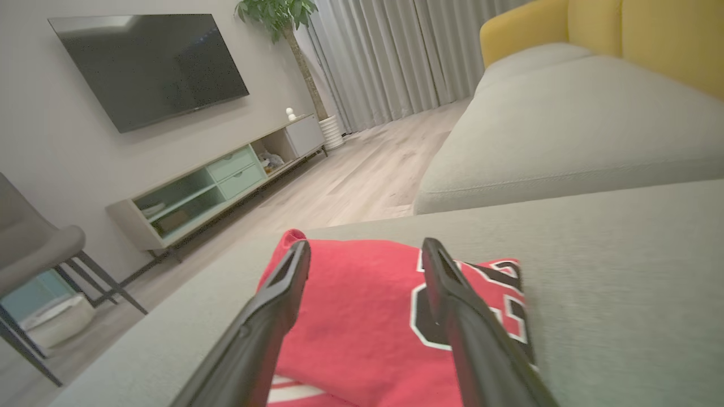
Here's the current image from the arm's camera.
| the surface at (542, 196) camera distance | 0.450 metres |
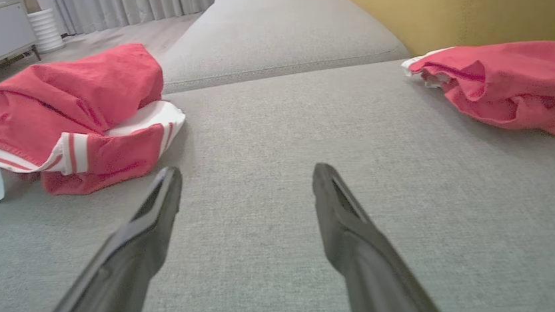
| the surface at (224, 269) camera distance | 0.194 metres |
